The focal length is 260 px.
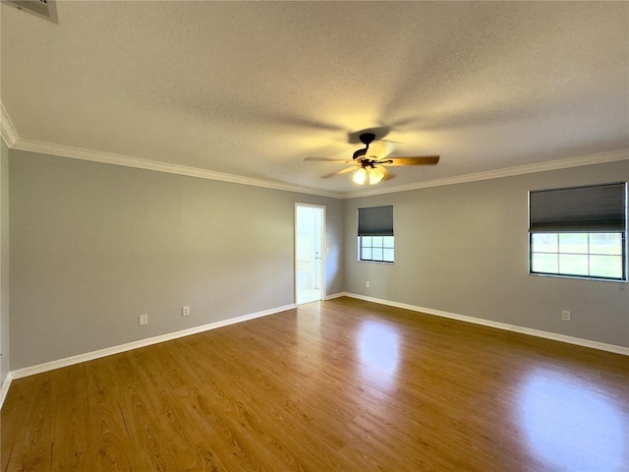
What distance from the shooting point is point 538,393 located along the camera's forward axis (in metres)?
2.32

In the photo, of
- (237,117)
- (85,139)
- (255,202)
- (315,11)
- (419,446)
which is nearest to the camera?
(315,11)

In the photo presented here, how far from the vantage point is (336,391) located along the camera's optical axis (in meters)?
2.39

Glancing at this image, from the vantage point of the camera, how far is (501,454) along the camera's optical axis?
168 centimetres

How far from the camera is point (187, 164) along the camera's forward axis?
142 inches

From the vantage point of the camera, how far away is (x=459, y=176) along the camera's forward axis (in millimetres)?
4285

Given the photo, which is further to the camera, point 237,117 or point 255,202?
point 255,202

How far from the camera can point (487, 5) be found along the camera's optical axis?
1150mm

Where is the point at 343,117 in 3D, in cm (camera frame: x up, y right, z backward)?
(101, 25, -218)

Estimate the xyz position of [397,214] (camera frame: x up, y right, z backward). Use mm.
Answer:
(427, 1679, -5184)

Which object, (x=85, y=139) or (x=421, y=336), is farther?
(x=421, y=336)

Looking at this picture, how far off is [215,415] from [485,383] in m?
2.49

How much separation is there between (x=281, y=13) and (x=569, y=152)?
3.80m

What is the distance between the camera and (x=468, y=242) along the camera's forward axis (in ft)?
14.1

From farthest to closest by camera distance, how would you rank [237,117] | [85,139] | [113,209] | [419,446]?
[113,209], [85,139], [237,117], [419,446]

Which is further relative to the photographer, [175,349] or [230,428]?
[175,349]

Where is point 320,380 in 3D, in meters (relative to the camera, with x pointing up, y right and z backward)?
(-1.45, 0.06, -2.59)

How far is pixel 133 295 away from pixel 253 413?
2305 mm

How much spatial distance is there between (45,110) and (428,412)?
395 cm

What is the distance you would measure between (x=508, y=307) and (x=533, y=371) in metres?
1.38

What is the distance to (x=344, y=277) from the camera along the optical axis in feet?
20.3

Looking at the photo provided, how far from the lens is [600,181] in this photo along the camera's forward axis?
3.22 metres

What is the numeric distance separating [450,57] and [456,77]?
23cm
